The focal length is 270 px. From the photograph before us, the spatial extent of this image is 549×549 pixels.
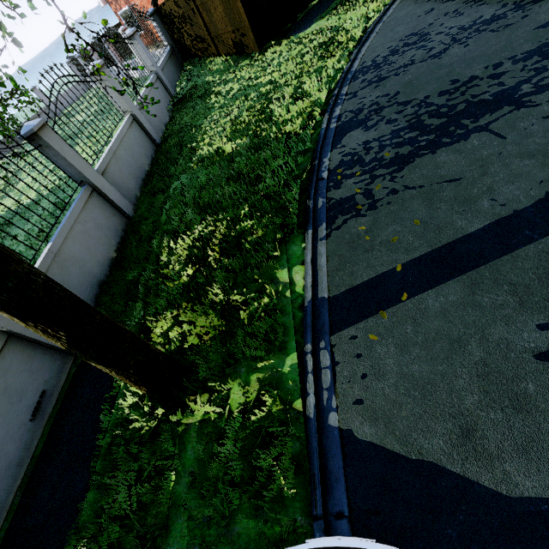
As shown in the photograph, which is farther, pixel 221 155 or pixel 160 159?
pixel 160 159

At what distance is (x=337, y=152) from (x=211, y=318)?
3.91 metres

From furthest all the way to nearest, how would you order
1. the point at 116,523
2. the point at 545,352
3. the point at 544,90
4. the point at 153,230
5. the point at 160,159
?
the point at 160,159, the point at 153,230, the point at 544,90, the point at 116,523, the point at 545,352

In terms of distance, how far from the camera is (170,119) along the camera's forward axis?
1083 centimetres

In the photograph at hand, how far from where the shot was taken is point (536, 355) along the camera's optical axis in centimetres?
244

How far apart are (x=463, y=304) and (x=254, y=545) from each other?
309 cm

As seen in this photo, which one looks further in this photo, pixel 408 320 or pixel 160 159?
pixel 160 159

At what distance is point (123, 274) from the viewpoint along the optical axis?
5703 mm

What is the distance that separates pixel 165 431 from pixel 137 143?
330 inches

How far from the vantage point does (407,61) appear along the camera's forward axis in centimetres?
607

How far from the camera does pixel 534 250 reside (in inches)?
115

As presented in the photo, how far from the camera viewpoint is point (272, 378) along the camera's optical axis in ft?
10.8

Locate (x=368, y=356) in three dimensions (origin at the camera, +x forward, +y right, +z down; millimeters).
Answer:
(3016, 1032, 900)

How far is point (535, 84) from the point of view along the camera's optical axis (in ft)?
13.7

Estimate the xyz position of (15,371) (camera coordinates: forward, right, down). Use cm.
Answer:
(413, -390, 145)

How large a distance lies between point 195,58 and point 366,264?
14.4 meters

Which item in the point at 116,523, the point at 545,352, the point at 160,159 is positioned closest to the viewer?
the point at 545,352

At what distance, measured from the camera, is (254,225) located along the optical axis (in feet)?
16.3

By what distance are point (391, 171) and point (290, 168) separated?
1974 mm

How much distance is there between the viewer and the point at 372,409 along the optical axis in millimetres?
2727

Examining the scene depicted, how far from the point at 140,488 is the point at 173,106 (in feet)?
42.0

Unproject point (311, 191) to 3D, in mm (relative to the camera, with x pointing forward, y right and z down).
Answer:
(4883, 664, -1472)
